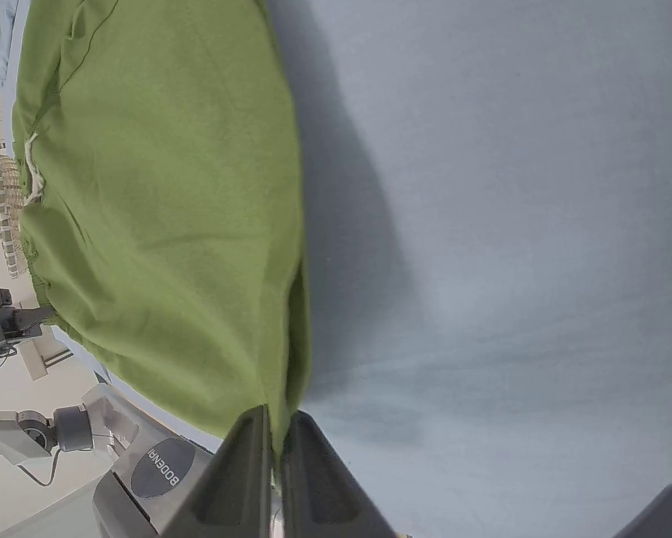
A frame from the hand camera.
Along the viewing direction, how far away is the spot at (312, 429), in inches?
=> about 2.9 inches
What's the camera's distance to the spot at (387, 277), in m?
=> about 0.088 meters
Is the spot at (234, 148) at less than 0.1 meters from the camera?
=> yep
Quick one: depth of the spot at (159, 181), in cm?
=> about 10.1 centimeters
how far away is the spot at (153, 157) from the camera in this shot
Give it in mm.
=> about 96 millimeters
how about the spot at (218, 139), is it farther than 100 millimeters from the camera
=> nope
